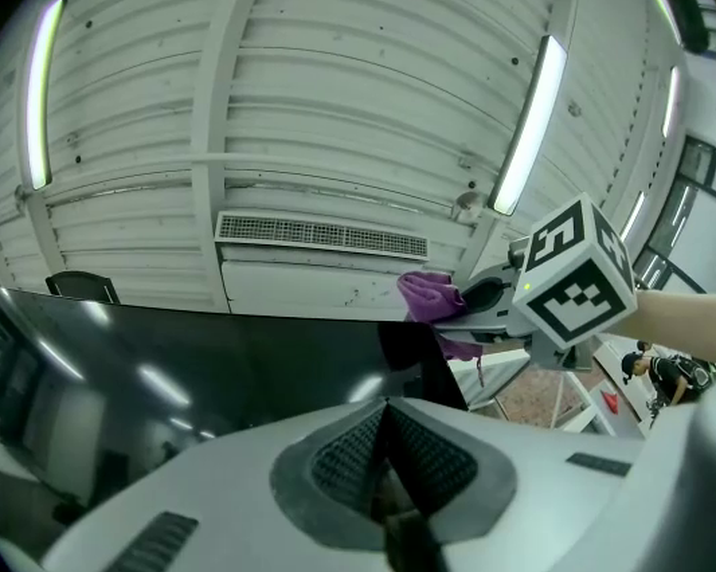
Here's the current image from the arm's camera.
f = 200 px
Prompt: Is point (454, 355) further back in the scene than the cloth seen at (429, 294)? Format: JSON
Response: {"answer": true}

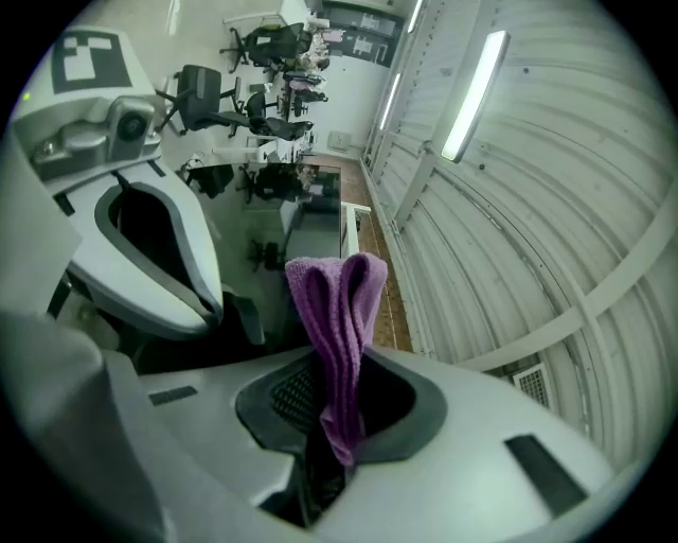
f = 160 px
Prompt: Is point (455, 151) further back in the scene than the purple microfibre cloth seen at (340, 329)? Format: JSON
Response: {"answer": true}

